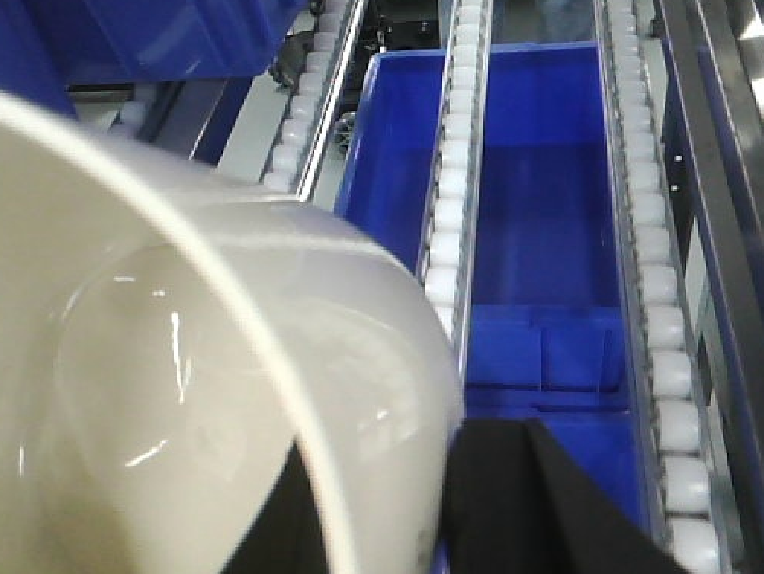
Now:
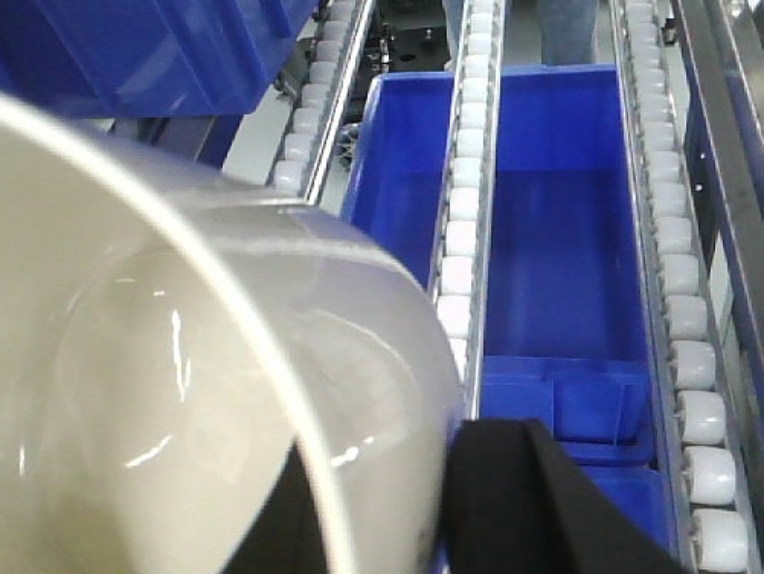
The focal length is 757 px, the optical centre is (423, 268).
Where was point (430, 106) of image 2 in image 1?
[425, 83]
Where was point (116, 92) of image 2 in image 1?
[137, 57]
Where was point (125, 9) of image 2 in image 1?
out of view
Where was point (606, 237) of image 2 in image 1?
[590, 206]
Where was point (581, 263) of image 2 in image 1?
[567, 230]
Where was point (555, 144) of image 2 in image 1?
[543, 119]
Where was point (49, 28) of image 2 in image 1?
out of view
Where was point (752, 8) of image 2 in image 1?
out of view
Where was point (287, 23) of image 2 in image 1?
out of view
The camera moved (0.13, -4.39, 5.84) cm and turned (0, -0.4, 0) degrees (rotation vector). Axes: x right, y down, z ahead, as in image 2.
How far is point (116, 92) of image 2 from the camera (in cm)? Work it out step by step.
In image 1: (137, 57)
Lens distortion: small
Without the rotation = (137, 57) rotated by (0, 0.4, 0) degrees = (143, 58)
Shift in y = 58 - 92 = -34 px
Pixels from centre = 58 - 268 = -210 px
Depth = (focal length · move down - pixels from centre · move ahead) / shift = (757 · (-4.39) - (-210) · 5.84) / (-34) = (-3323.23 - (-1226.4)) / (-34) = -2096.83 / (-34) = 61.7 cm
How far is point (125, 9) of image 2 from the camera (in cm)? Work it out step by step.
In image 1: out of view, so can't triangulate
Depth by eye ≈ 56.0 cm
